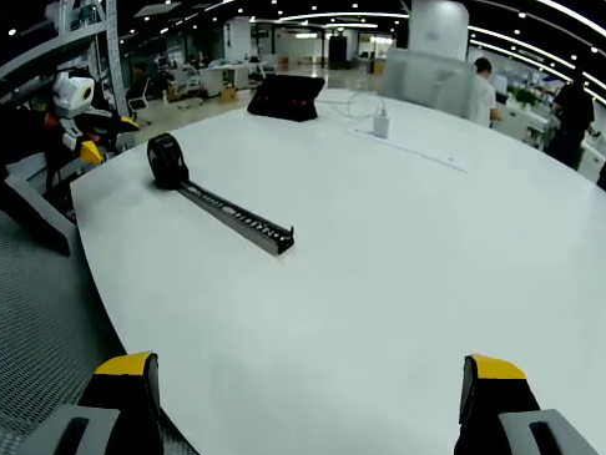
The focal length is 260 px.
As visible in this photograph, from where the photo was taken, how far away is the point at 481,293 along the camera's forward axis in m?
0.223

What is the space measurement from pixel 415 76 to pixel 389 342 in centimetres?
124.2

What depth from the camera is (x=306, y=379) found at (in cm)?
17.2

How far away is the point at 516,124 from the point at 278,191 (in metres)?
2.901

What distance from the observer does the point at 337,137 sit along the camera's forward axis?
1.804ft

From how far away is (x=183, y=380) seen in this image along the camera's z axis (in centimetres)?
16.5

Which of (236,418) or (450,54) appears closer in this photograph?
(236,418)

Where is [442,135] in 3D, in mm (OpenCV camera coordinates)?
(375, -252, 615)

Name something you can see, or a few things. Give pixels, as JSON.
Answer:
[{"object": "mesh chair", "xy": [20, 333]}]

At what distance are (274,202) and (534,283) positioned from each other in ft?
1.175

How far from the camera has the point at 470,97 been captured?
2.900 ft

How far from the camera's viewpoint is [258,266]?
0.263m

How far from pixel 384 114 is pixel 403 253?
39.3 cm

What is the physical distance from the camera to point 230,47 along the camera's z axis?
15.485 feet

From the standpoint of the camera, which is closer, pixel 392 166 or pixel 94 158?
pixel 94 158

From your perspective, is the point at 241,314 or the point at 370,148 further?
the point at 370,148

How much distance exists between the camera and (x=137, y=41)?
3.678 meters

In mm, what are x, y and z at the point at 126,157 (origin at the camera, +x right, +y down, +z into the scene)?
(-438, -173, 533)
